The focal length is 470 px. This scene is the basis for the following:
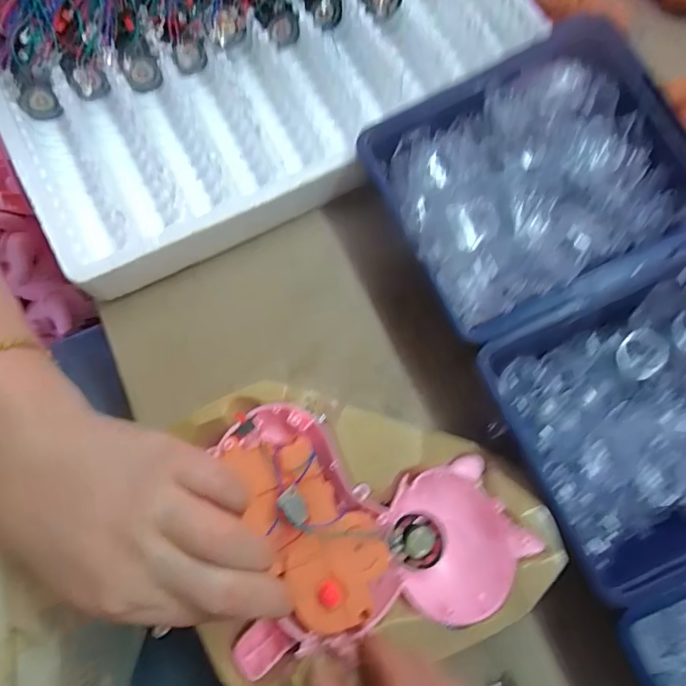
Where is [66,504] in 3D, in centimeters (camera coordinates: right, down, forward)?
(-10.9, 6.4, 18.8)

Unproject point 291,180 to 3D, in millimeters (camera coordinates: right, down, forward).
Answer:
(-31, -100, 295)

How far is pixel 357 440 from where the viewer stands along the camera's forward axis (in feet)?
0.82

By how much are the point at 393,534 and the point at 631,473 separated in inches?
5.23

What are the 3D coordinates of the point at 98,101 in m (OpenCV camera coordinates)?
(-0.169, -0.166, 0.336)

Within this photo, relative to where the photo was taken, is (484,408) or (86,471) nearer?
(86,471)

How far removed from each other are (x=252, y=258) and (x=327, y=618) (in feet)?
0.72

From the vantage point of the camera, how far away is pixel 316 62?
0.34 metres

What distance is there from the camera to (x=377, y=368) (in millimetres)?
313

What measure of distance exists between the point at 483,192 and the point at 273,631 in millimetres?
273

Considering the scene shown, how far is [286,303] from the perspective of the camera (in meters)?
0.32

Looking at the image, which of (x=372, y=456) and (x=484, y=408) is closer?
(x=372, y=456)

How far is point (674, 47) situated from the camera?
1.216 ft

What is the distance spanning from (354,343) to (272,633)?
0.17 m

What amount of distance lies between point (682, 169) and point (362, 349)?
0.21 metres

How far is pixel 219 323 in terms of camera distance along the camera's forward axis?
1.041 ft

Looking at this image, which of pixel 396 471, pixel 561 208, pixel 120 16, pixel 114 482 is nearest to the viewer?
pixel 114 482

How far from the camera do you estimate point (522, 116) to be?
0.28 metres

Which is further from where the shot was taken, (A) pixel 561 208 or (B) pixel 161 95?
(B) pixel 161 95

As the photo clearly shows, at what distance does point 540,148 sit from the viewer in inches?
11.13

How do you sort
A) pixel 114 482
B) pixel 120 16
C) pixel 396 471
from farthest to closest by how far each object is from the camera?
1. pixel 120 16
2. pixel 396 471
3. pixel 114 482

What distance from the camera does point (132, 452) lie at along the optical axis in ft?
0.66

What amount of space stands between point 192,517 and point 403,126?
0.788 feet
